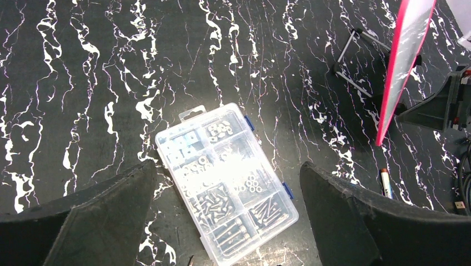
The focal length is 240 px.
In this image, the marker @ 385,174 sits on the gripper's right.
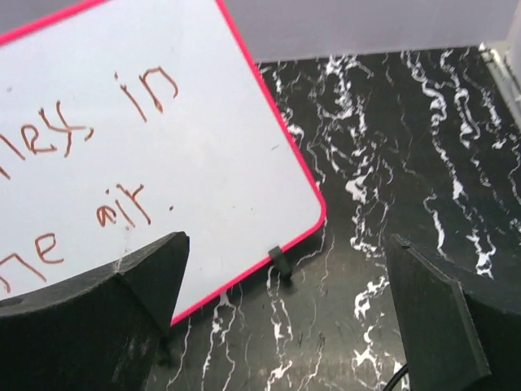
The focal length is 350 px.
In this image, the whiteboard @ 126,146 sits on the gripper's left.
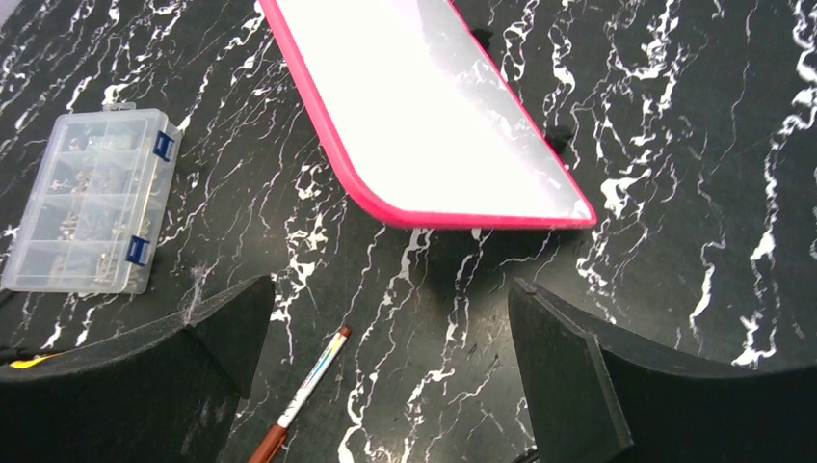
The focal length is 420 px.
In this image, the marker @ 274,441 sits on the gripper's left.
